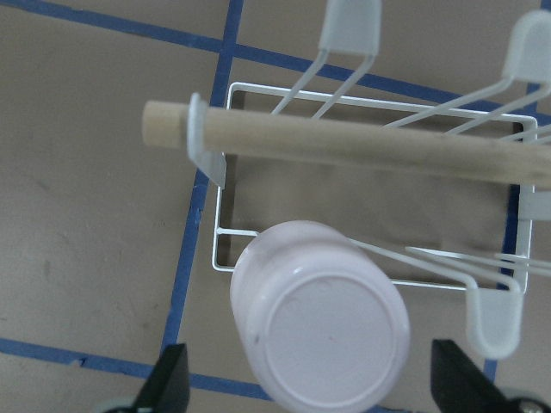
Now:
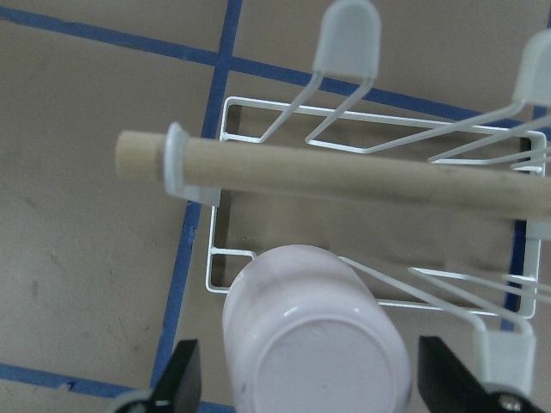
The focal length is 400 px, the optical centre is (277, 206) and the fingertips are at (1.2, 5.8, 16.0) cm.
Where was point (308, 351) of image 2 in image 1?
[315, 306]
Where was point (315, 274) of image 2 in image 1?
[320, 240]
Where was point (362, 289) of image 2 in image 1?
[363, 252]
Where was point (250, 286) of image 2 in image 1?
[259, 253]
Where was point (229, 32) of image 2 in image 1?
[233, 20]
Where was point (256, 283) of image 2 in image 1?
[265, 249]
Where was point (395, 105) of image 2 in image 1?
[392, 91]
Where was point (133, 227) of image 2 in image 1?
[142, 209]
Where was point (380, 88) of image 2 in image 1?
[378, 74]
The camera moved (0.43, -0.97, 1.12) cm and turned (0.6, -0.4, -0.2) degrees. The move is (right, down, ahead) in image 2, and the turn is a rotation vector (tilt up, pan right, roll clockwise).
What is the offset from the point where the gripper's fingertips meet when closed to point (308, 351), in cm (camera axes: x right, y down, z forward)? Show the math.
Match in image 1: (315, 306)
Lens distortion: small
With the camera's turn undone = (315, 306) rotated by (-0.6, 0.4, 0.2) degrees = (318, 311)
Parallax in y = 311 - 351 = -40 px
Pixels from centre = 311 - 206 = 105 px
Depth = (focal length · move down - pixels from centre · move ahead) / parallax = (400 · (-0.97) - 105 · 1.12) / (-40) = (-388 - 117.6) / (-40) = -505.6 / (-40) = 12.6 cm
Right of the camera = (x - centre x) · depth / focal length = (308 - 277) · 12.6 / 400 = 1.0 cm
Down from the camera = (y - centre y) · depth / focal length = (351 - 206) · 12.6 / 400 = 4.6 cm
From the fingertips = (right, down, depth) - fingertips = (1.0, 4.6, 12.6) - (1.2, 5.8, 16.0) = (-0.2, -1.2, -3.4) cm
Is that point where the fingertips would close? maybe
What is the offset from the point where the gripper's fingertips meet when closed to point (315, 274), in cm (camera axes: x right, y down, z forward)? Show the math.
Match in image 1: (320, 240)
Lens distortion: small
With the camera's turn undone = (320, 240) rotated by (-0.6, 0.4, 0.2) degrees = (323, 244)
Parallax in y = 244 - 274 = -30 px
Pixels from centre = 244 - 206 = 38 px
Depth = (focal length · move down - pixels from centre · move ahead) / parallax = (400 · (-0.97) - 38 · 1.12) / (-30) = (-388 - 42.56) / (-30) = -430.56 / (-30) = 14.4 cm
Right of the camera = (x - centre x) · depth / focal length = (315 - 277) · 14.4 / 400 = 1.4 cm
Down from the camera = (y - centre y) · depth / focal length = (274 - 206) · 14.4 / 400 = 2.4 cm
From the fingertips = (right, down, depth) - fingertips = (1.4, 2.4, 14.4) - (1.2, 5.8, 16.0) = (0.2, -3.4, -1.6) cm
Is that point where the fingertips would close? no
